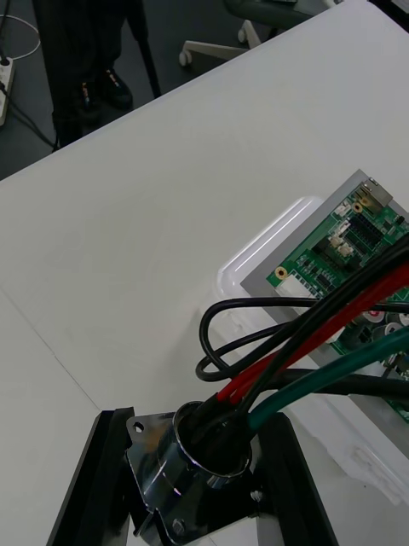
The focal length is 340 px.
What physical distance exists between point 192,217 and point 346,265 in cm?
21.0

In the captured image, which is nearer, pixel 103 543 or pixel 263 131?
pixel 103 543

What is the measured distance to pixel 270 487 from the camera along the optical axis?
0.071 m

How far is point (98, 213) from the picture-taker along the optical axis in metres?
0.382

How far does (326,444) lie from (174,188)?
1.067ft

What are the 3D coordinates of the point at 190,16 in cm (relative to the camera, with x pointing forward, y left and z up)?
(158.0, 5.3, 122.0)

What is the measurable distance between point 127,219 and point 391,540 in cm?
42.1

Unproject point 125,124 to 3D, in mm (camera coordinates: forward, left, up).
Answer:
(435, 99, 192)

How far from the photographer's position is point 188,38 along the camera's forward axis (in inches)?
59.73

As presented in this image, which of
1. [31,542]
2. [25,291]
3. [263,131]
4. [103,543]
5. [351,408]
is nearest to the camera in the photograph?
[103,543]

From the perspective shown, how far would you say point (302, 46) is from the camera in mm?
570

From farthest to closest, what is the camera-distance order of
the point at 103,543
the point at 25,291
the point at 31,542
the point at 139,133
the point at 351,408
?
the point at 139,133
the point at 25,291
the point at 31,542
the point at 351,408
the point at 103,543

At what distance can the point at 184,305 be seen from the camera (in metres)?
0.362

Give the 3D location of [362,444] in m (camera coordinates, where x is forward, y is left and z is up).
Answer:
(0.250, -0.121, -0.131)

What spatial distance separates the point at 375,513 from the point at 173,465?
1.157ft

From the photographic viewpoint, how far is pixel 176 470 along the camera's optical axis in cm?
8.3

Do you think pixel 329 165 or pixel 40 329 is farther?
pixel 329 165

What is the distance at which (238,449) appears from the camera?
0.273ft

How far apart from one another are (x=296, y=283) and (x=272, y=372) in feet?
0.505

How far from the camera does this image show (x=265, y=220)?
0.424m

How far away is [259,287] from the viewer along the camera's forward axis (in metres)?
0.226

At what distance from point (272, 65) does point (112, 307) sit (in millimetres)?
465
